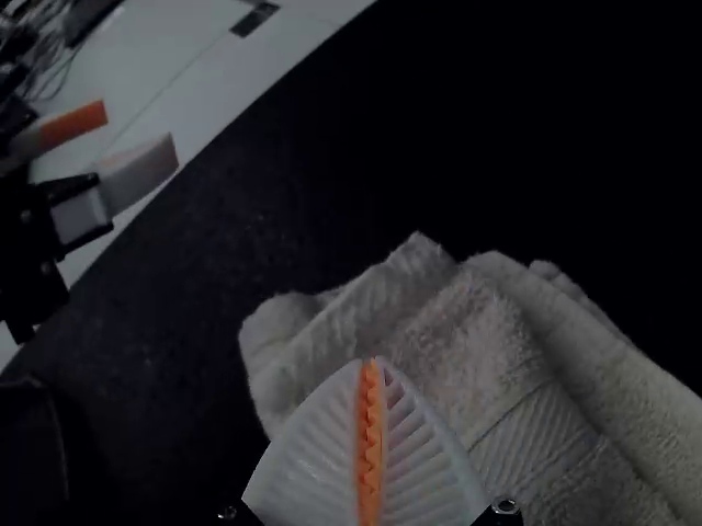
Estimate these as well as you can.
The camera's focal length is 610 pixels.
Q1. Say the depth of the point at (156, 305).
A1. 13.4 inches

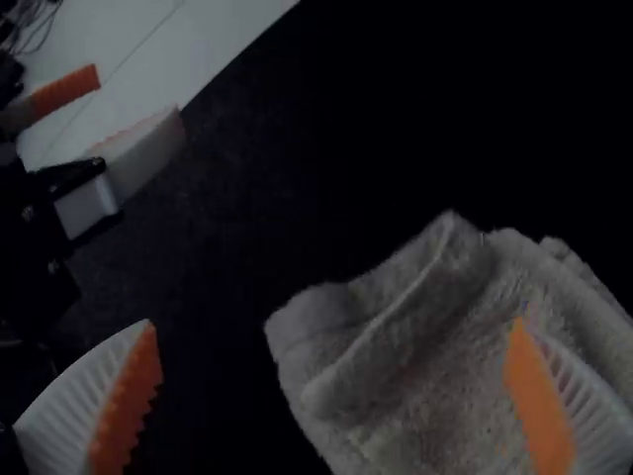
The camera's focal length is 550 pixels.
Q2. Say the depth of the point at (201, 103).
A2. 14.2 inches

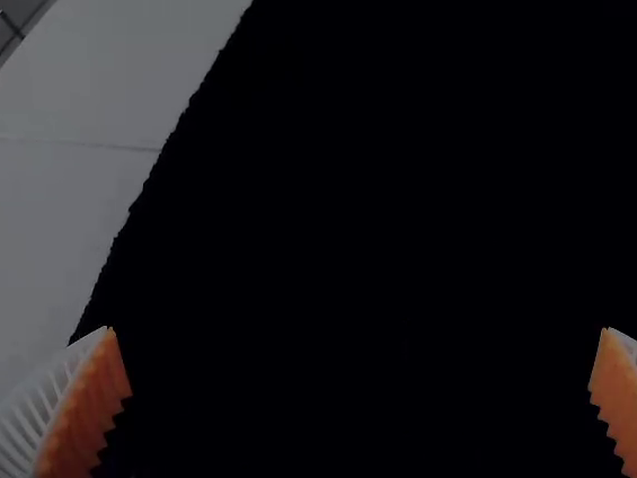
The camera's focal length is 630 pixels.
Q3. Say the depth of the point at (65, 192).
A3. 12.3 inches

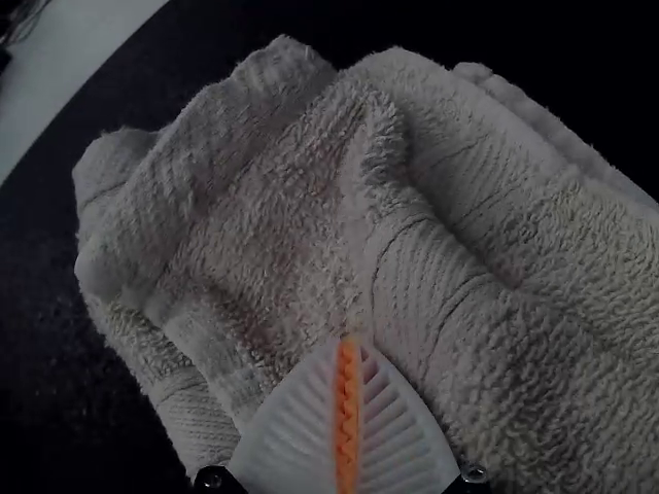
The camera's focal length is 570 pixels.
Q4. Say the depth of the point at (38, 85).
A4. 16.9 inches

